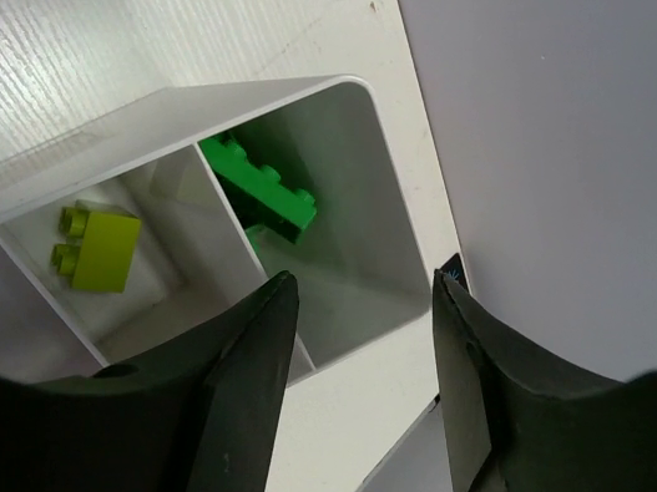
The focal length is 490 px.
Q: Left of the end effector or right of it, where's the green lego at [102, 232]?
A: The answer is left.
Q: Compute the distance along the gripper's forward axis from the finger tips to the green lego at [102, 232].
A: Still 3.7 cm.
